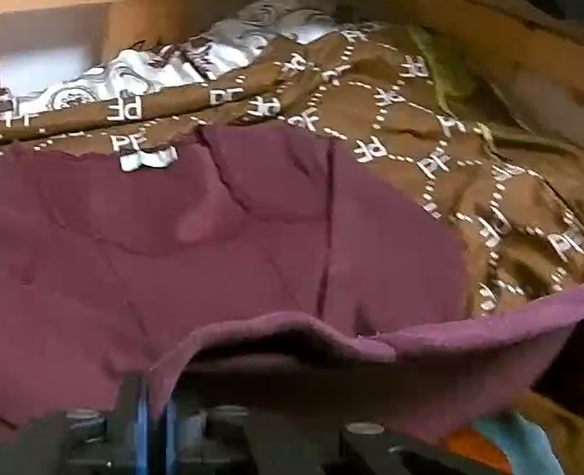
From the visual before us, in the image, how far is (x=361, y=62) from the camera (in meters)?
0.668

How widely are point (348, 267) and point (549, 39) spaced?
411mm

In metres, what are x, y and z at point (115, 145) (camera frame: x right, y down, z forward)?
(-0.157, -0.083, 0.542)

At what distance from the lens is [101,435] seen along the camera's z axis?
9.7 centimetres

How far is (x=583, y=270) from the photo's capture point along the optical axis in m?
0.487

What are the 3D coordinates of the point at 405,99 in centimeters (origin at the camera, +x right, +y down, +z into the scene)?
(13.0, -15.0, 67.5)

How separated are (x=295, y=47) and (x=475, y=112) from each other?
22.2cm

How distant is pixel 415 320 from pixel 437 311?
0.020 meters

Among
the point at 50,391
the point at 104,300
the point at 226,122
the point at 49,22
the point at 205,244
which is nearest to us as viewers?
the point at 50,391

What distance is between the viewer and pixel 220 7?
0.810 meters

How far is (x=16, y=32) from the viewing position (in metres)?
0.657

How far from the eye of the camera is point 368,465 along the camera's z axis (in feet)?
0.283

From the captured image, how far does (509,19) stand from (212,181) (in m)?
0.442

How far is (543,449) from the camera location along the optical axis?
0.388 metres

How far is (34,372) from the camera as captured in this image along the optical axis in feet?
1.181

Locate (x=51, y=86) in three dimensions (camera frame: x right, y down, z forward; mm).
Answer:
(-299, -193, 732)

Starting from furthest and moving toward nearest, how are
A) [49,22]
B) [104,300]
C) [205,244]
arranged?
1. [49,22]
2. [205,244]
3. [104,300]

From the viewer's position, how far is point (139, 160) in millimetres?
537

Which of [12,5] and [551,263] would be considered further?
[12,5]

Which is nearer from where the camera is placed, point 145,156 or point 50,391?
point 50,391

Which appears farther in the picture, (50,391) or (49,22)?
(49,22)

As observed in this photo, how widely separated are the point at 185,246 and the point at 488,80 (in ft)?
1.518

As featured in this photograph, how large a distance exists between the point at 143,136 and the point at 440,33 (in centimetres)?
45.3
